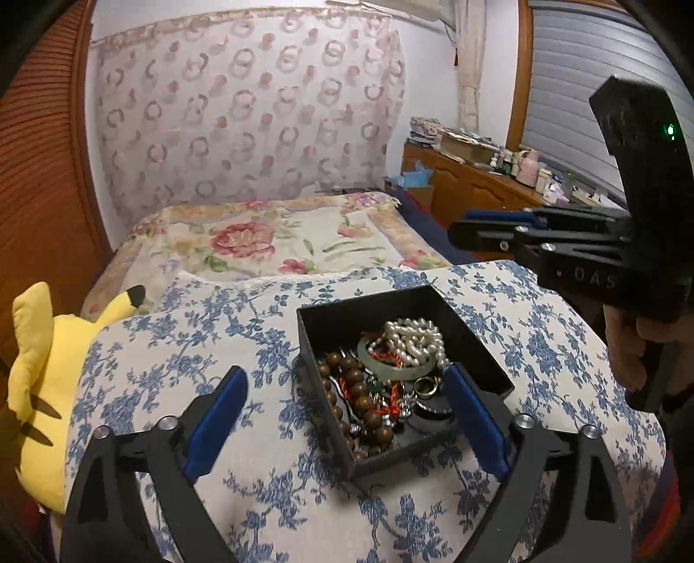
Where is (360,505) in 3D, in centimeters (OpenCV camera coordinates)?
(0.9, 14.5, 14.2)

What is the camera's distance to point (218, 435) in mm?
77

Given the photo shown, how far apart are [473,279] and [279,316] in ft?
0.91

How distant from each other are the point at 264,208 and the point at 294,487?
1.22 m

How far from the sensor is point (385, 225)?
112.0cm

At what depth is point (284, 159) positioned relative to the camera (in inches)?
68.74

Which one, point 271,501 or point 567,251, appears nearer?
point 567,251

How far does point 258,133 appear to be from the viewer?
1.55 metres

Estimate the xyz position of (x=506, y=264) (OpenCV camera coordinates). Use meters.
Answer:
(0.284, -0.054, 0.413)

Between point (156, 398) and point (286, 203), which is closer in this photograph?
point (156, 398)

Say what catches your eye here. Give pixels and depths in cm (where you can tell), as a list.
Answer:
- pale green bangle (393,370)
- blue-flowered cushion (182,355): 22.5 cm
- flowered bedspread (278,243): 95.3 cm
- yellow plush toy (39,390)
- heaped pearl necklace (417,342)
- brown wooden bead string (360,390)

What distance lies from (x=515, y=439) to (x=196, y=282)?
755 millimetres

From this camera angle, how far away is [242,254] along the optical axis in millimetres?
879

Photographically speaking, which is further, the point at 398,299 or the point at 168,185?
the point at 168,185

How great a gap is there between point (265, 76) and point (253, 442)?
2.00 metres

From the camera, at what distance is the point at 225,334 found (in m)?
0.25

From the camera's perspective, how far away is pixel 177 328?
250 millimetres

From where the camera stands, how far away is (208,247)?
0.90 m
